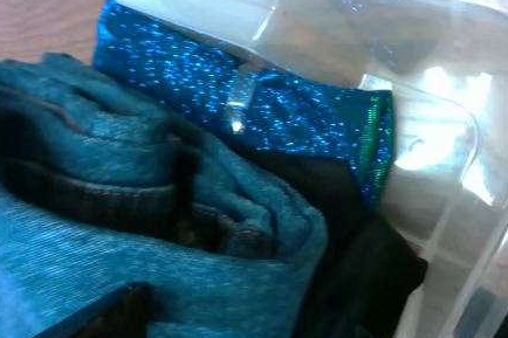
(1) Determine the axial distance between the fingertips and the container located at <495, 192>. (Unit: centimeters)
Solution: 9.9 cm or so.
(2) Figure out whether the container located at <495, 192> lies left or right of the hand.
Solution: Right, as far as I can tell.
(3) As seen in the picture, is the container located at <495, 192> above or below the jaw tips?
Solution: The container located at <495, 192> appears above the jaw tips in the picture.
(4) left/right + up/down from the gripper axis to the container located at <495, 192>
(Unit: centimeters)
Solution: The gripper should go 9.8 cm to the right and 2.1 cm down.
